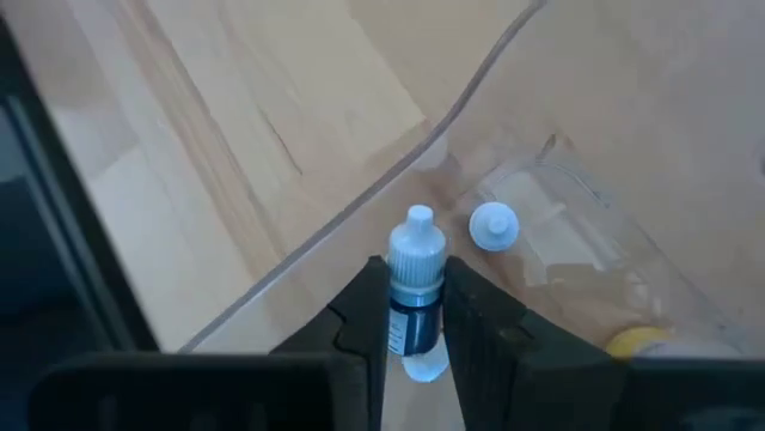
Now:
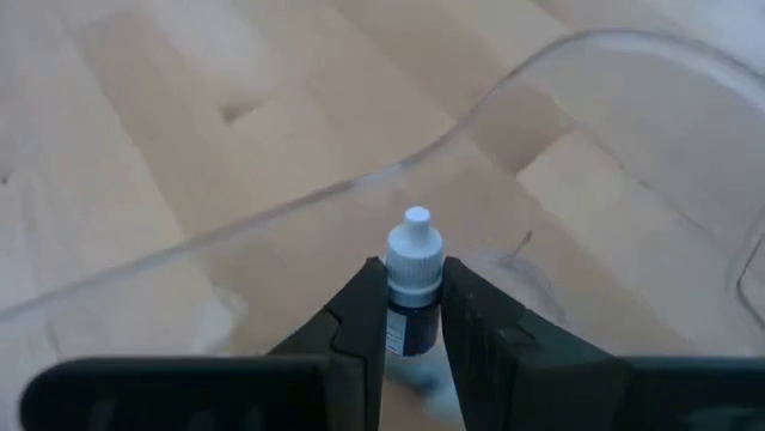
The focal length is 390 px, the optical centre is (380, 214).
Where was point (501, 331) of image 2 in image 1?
on the gripper
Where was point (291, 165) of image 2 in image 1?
out of view
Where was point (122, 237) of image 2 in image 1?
[310, 41]
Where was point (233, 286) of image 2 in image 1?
[420, 83]
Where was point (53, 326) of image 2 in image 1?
[267, 119]
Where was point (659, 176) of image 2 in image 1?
out of view
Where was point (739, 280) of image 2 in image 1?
out of view
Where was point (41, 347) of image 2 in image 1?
[261, 135]
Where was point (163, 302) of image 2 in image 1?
[356, 98]
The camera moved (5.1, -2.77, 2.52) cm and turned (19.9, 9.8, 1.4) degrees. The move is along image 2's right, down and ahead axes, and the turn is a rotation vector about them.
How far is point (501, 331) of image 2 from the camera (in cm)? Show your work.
Match in image 1: it moves with the camera, so can't triangulate
Estimated depth ~ 6.8 cm
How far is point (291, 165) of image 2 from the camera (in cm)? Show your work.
Match in image 1: out of view, so can't triangulate
Estimated depth ~ 19.7 cm
